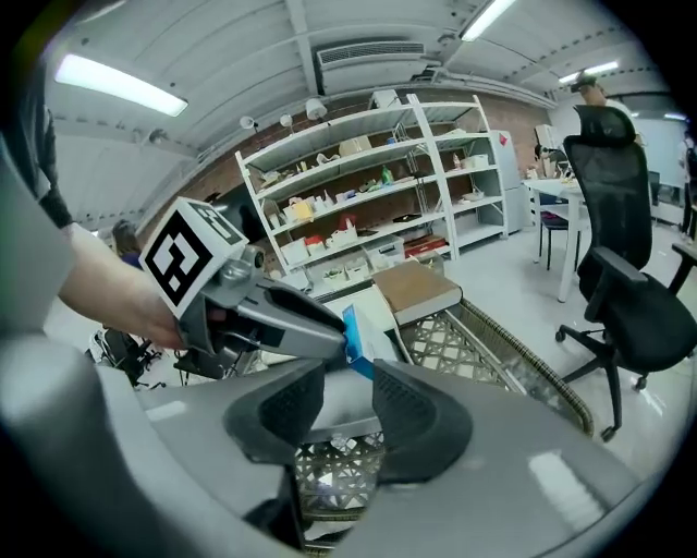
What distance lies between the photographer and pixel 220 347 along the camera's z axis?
0.386 ft

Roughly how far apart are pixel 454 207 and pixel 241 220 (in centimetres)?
254.6

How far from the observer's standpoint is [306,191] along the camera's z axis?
201.7 centimetres

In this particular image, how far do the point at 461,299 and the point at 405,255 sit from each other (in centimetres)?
162.1

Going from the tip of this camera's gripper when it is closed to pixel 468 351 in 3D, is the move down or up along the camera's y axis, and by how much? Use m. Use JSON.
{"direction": "down", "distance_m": 0.068}

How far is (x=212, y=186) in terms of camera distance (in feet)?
6.186

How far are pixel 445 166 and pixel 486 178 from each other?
2.014 ft

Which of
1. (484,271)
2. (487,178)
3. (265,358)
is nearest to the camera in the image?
(265,358)

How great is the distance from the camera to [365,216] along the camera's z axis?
2.198m

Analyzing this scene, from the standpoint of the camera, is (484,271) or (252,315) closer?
(252,315)

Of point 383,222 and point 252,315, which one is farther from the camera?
point 383,222

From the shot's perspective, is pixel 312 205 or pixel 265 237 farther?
pixel 265 237

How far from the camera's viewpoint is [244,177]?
137.5 centimetres

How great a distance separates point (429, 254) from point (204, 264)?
199.9cm

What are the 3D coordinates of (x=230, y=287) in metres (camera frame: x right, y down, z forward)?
(-0.095, 0.005, 0.115)

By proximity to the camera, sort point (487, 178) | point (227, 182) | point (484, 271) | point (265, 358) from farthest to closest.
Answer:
1. point (227, 182)
2. point (487, 178)
3. point (484, 271)
4. point (265, 358)

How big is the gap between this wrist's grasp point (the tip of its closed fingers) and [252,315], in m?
0.071

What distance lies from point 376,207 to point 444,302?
2138 mm

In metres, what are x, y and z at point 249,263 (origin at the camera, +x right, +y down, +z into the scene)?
(-0.094, -0.017, 0.143)

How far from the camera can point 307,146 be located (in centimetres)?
158.6

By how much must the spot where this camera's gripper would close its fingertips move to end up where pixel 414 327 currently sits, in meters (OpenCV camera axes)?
(0.151, 0.050, 0.233)

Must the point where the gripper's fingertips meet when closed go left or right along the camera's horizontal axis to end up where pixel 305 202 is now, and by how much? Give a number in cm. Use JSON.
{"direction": "left", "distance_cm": 40.9}

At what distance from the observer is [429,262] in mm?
1776

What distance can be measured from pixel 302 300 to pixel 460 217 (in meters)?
2.872

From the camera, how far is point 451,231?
5.557 feet

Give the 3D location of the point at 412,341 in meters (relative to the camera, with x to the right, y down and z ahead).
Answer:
(0.129, 0.124, 0.310)

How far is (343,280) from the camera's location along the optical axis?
6.028ft
